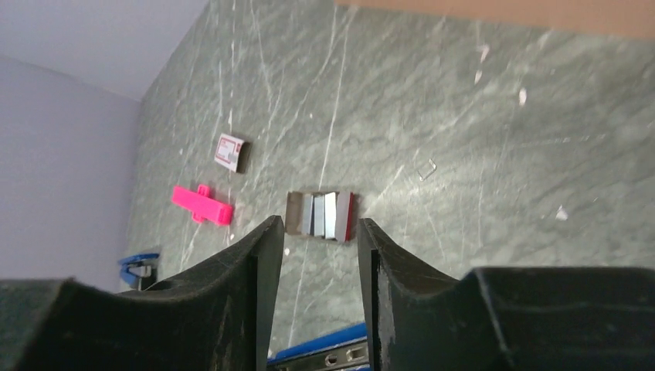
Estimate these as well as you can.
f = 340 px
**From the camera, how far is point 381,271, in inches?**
Roughly 3.4 inches

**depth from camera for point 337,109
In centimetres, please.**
Roughly 29.6 centimetres

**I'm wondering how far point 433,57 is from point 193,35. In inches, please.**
Roughly 22.3 inches

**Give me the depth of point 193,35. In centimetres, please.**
Roughly 64.1 centimetres

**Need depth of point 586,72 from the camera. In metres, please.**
Roughly 0.164 metres

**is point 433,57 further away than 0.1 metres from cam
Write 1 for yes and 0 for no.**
1

